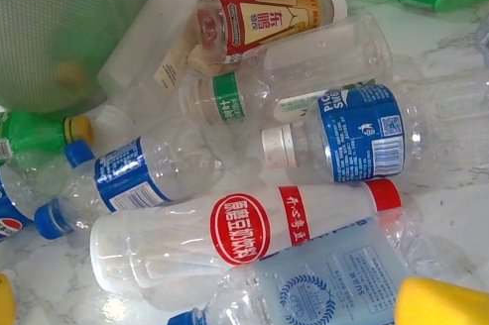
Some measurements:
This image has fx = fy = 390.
Ignoring horizontal offset, is the blue-capped bottle near (282, 307) down or up from the red-label bottle near (247, 227) in the frame?
down

Hey, is the blue-capped bottle near (282, 307) off to the right of your fingertips? (yes/no)
yes

